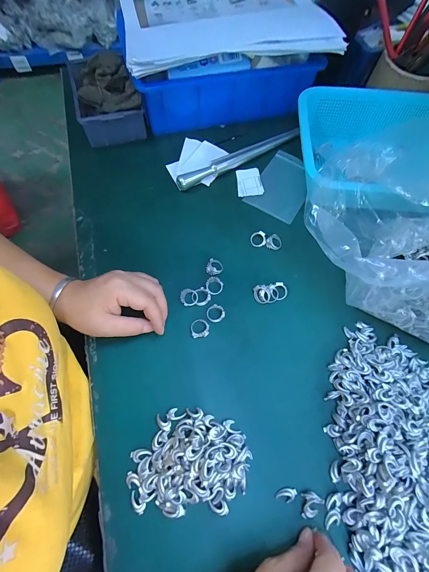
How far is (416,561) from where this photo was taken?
0.247 meters

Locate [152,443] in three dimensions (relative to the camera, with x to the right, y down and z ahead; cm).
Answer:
(-6.3, 16.2, 28.7)

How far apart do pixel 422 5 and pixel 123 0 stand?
0.443m

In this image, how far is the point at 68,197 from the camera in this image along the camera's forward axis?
4.443ft

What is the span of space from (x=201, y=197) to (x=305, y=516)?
40.2 cm

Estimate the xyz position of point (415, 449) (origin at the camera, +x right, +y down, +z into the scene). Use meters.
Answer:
(0.194, 0.158, 0.270)

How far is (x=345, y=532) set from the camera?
0.268 m

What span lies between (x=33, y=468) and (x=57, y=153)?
174.4 cm

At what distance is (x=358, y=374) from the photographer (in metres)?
0.311

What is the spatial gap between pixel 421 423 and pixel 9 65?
9.411ft

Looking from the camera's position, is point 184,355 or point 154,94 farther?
point 154,94

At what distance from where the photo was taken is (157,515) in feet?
0.873

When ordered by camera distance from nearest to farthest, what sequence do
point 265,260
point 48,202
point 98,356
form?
point 98,356 → point 265,260 → point 48,202

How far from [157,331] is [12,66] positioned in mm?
2668

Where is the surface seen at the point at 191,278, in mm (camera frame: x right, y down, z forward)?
(-30, -10, 366)

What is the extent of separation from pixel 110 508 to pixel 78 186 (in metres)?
0.403

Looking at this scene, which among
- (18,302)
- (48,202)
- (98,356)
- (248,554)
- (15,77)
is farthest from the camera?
(15,77)

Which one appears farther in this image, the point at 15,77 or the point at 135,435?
the point at 15,77

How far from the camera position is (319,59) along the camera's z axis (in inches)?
16.29

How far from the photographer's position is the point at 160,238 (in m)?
0.397

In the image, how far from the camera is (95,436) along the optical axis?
29.2cm

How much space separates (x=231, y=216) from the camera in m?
0.410
